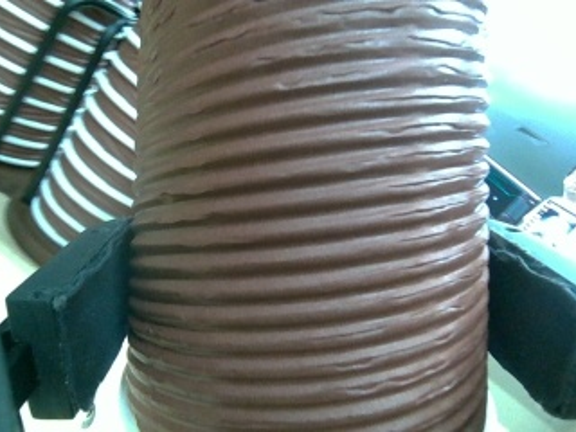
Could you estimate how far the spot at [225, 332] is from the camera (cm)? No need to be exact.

6 cm

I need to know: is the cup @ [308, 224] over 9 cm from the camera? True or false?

False

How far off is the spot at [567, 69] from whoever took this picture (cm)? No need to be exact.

337 cm

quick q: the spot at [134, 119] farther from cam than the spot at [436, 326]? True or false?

True

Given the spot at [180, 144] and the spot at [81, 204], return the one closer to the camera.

The spot at [180, 144]

